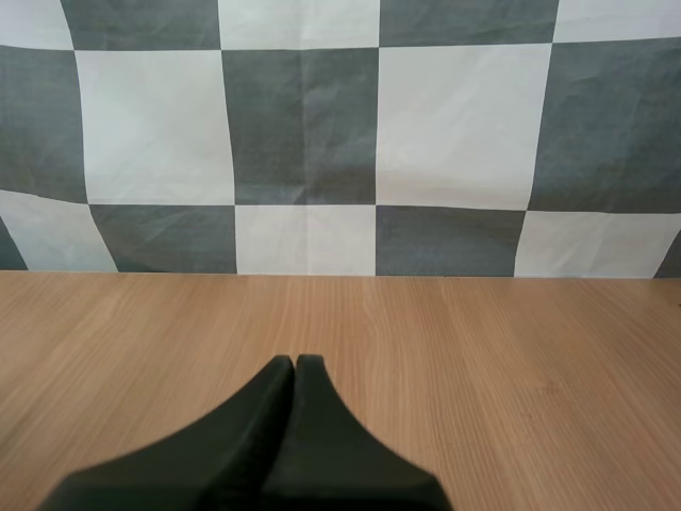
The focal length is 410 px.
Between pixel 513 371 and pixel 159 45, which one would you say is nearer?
pixel 513 371

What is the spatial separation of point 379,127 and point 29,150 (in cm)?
38.1

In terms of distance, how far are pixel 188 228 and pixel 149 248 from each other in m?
0.053

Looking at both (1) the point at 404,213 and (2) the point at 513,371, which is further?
(1) the point at 404,213

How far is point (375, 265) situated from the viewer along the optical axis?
466 mm

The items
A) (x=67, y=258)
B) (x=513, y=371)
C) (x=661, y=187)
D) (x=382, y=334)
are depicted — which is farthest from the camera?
(x=67, y=258)

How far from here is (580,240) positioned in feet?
1.435

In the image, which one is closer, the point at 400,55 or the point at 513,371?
the point at 513,371

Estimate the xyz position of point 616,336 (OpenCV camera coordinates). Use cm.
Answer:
(24.7, 7.0, 36.9)

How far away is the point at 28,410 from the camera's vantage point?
29.4 cm

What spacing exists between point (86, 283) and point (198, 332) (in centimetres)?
17.2

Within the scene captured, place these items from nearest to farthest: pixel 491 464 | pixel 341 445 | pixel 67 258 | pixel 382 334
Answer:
pixel 341 445 → pixel 491 464 → pixel 382 334 → pixel 67 258

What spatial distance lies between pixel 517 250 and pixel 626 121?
0.511ft

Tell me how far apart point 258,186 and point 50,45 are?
248 millimetres

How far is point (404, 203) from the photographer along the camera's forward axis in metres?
0.444

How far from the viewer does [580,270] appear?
1.500ft

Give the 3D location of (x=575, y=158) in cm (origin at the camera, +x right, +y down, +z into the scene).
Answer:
(22.6, -9.9, 39.9)

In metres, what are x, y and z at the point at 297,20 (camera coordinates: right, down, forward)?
(-0.044, -0.230, 0.393)

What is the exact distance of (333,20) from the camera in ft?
1.278

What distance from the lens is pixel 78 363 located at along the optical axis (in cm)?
33.8

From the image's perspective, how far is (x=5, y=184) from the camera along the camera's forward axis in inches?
18.46

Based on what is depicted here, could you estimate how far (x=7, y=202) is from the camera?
1.571 feet

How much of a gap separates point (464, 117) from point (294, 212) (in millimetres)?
201
